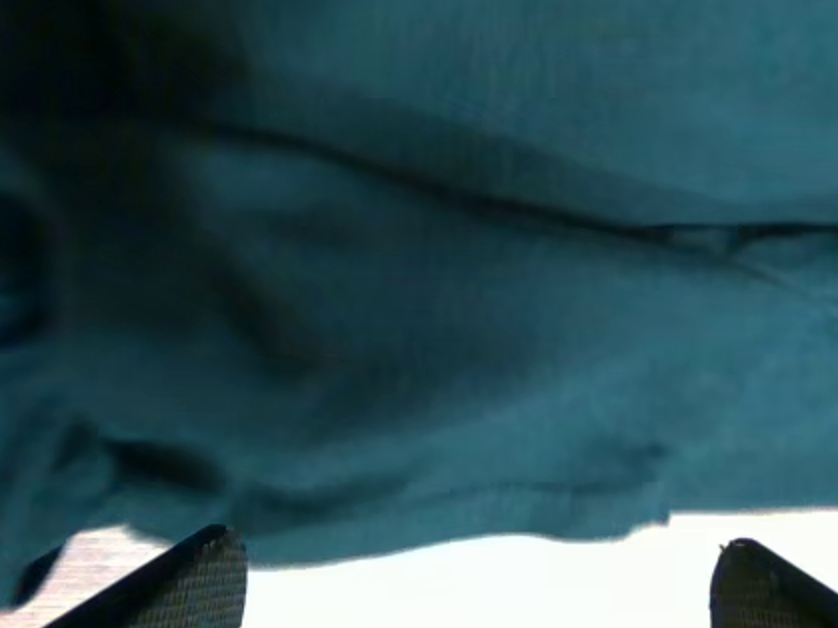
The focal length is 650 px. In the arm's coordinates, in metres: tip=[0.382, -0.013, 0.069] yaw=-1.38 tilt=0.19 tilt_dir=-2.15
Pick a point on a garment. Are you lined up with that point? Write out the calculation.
Garment: at (365, 263)
Where the gripper would land: (438, 296)
Error right in the picture ≈ -0.017 m
Error up in the picture ≈ 0.009 m
Picture right, in the arm's axes = (cos(yaw), sin(yaw)) = (cos(-1.38), sin(-1.38)) = (0.190, -0.982)
Picture up, in the arm's axes = (-sin(yaw), cos(yaw)) = (0.982, 0.190)
Move = error right × picture right + error up × picture up = -0.017 × (0.190, -0.982) + 0.009 × (0.982, 0.190) = (0.006, 0.018) m
New position = tip + move = (0.382, -0.013) + (0.006, 0.018) = (0.388, 0.005) m
Distance to move = √(0.006² + 0.018²) = 0.019 m
Lined up (within 0.02 m)? 0.019 < 0.02, so yes
